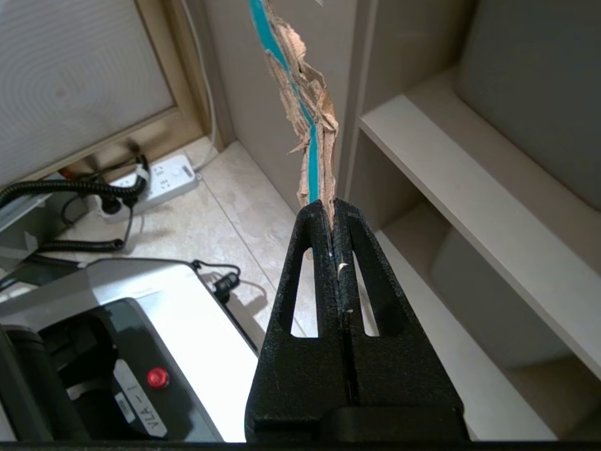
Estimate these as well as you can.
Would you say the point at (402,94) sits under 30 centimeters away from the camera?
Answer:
nope
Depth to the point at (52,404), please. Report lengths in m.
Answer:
0.366 meters
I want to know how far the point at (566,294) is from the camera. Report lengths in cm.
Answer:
38.3 centimeters
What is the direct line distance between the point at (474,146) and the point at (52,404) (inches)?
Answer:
19.9 inches
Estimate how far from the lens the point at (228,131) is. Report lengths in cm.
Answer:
101.3 centimeters
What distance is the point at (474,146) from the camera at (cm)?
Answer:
46.8 centimeters
